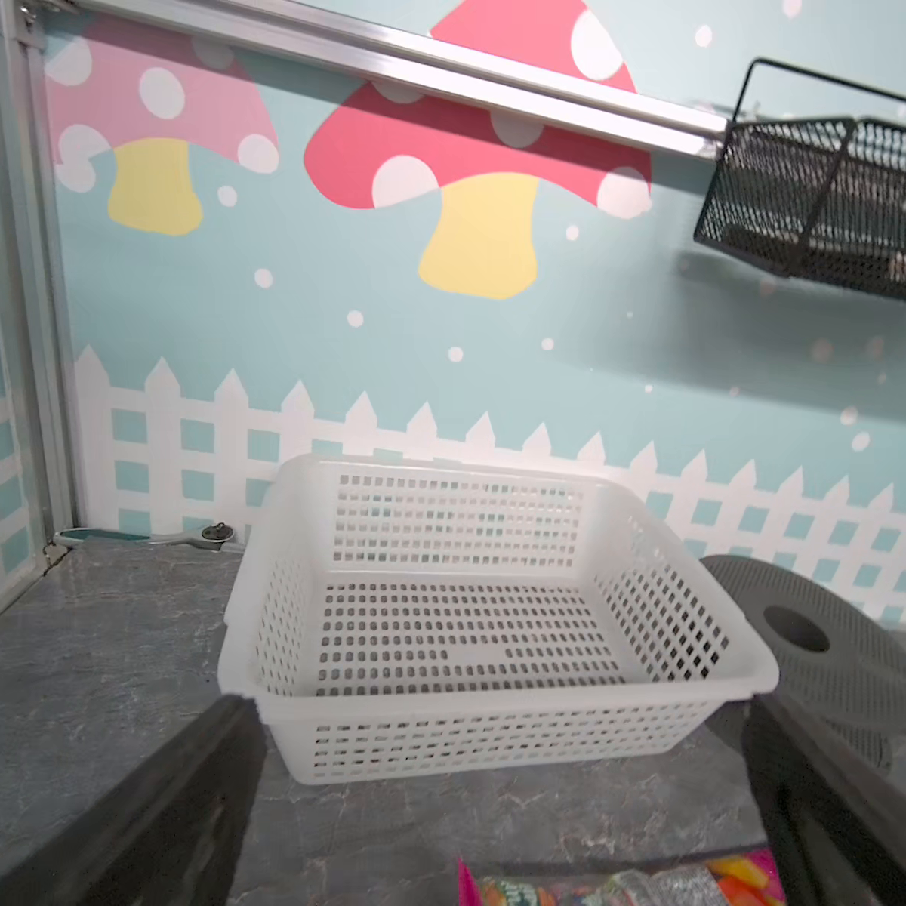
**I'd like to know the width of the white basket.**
35.1cm

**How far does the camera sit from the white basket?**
48.0cm

